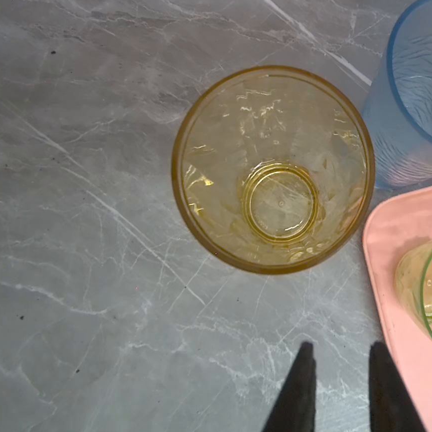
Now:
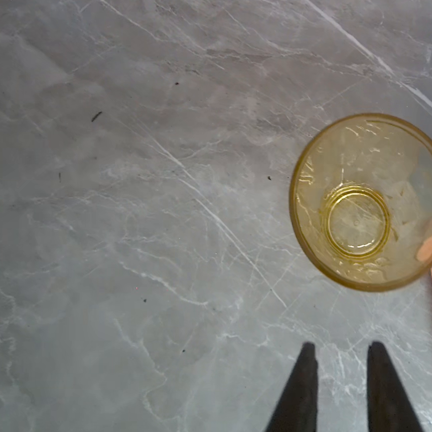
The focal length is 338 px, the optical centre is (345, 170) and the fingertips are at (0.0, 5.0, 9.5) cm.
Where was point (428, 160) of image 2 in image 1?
[343, 121]
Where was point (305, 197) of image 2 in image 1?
[207, 176]
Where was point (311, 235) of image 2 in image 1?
[216, 218]
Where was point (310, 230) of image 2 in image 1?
[217, 213]
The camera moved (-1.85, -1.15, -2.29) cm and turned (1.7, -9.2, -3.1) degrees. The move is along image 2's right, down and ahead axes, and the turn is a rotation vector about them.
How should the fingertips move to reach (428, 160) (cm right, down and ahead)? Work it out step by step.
Same point in image 1: (343, 121)
Lens distortion: small
Without the rotation = (343, 121) rotated by (-1.7, 9.2, 3.1) degrees = (400, 132)
Parallax in x = 400 - 428 = -28 px
Pixels from centre = 400 - 345 = 55 px
Depth = (focal length × move right - pixels from centre × move ahead) / parallax = (338 × (-1.85) - 55 × (-2.29)) / (-28) = (-625.3 - (-125.95)) / (-28) = -499.35 / (-28) = 17.8 cm
Right of the camera = (x - centre x) × depth / focal length = (428 - 345) × 17.8 / 338 = 4.4 cm
Down from the camera = (y - centre y) × depth / focal length = (160 - 170) × 17.8 / 338 = -0.5 cm
From the fingertips = (right, down, depth) - fingertips = (4.4, -0.5, 17.8) - (0.0, 5.0, 9.5) = (4.4, -5.5, 8.3) cm
Between the fingers? no
